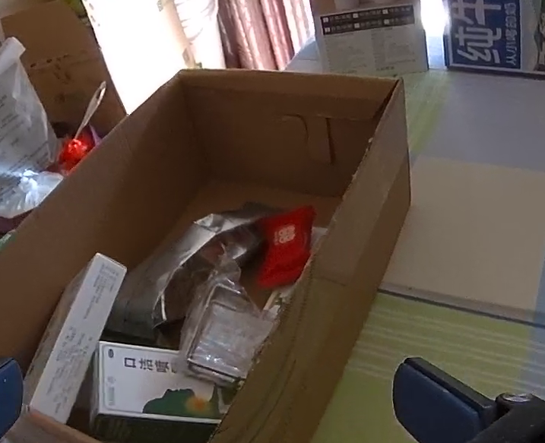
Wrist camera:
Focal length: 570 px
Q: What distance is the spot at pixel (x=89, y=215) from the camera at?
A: 43.3 cm.
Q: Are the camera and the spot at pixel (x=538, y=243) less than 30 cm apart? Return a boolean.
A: False
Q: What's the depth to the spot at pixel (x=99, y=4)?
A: 109.8 cm.
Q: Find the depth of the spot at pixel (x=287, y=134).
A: 49.5 cm.
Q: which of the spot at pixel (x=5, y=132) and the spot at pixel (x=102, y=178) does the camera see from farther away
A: The spot at pixel (x=5, y=132).
